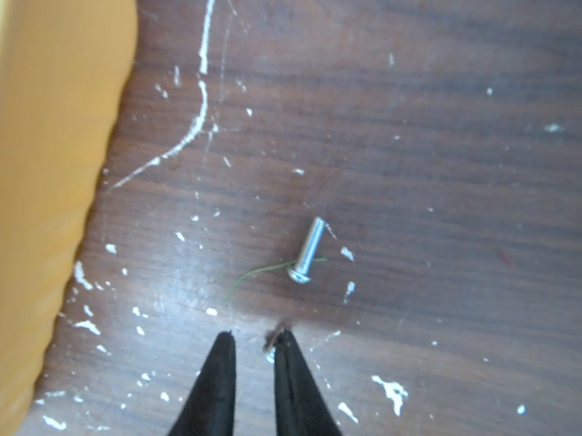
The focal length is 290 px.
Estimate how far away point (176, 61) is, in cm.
11.0
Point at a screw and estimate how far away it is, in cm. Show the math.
Position in the image: (297, 272)
Edge pixels: (295, 281), (325, 224)
Apparent span = √((325 − 295)² + (281 − 224)²) = 64 px
True span ≈ 2.4 cm
Distance from the camera = focal length × true span ÷ apparent span = 290 × 2.4 ÷ 64 = 10.9 cm
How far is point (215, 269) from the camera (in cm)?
12.0
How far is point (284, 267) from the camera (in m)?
0.12
